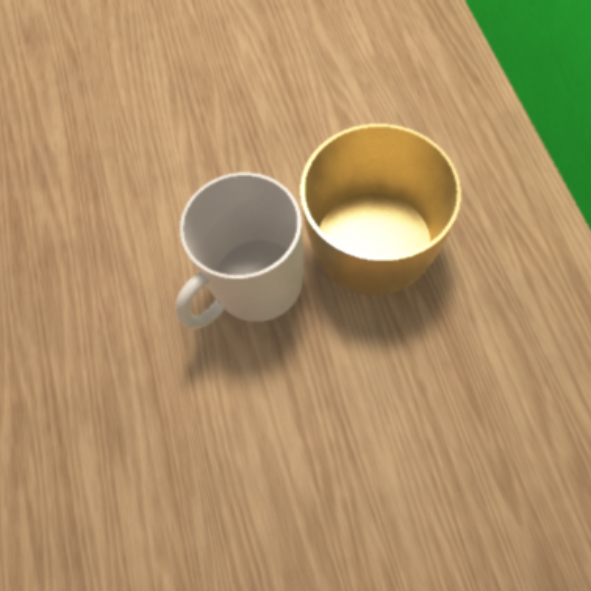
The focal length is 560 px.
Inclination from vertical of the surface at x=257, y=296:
2 deg
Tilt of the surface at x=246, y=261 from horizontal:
0 deg
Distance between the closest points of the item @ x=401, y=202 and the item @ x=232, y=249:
0.5 cm
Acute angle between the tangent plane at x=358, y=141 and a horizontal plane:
89 deg
